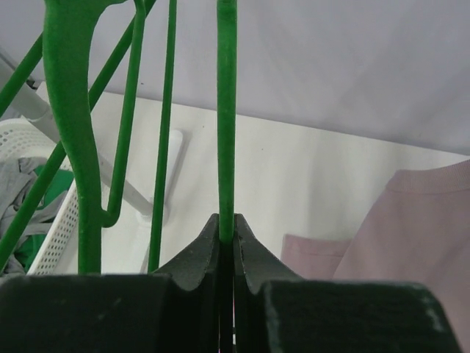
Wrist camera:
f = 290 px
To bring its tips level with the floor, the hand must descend forty centimetres.
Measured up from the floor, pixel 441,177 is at twenty-nine centimetres.
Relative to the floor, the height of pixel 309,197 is zero centimetres.
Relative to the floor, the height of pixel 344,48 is twenty centimetres.
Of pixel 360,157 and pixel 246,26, pixel 246,26 is higher.
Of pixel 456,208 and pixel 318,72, pixel 318,72 is lower.
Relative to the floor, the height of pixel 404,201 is twenty-four centimetres.
